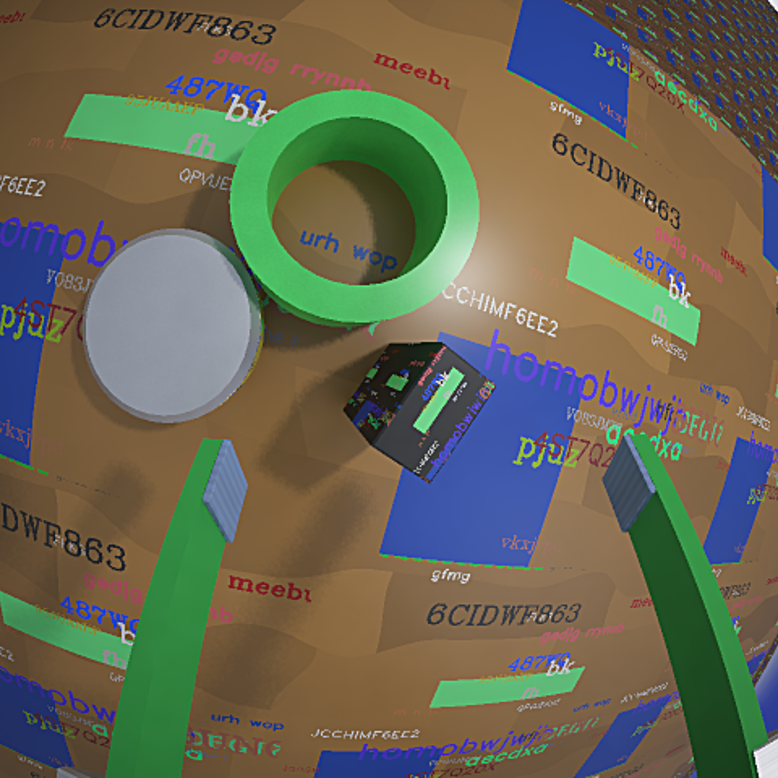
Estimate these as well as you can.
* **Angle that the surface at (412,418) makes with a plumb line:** 90 deg
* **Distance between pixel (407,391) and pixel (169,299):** 107mm
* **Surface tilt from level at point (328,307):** 1 deg
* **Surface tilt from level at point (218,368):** 0 deg
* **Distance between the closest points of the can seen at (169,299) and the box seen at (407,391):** 50mm
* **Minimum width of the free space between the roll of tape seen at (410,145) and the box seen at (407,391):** 12mm
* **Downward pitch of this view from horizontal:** 76 deg
